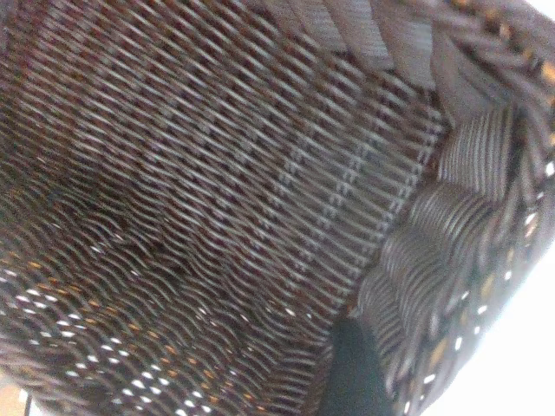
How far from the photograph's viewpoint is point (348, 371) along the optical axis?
98 millimetres

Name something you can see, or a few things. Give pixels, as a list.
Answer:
- black basket [192, 173]
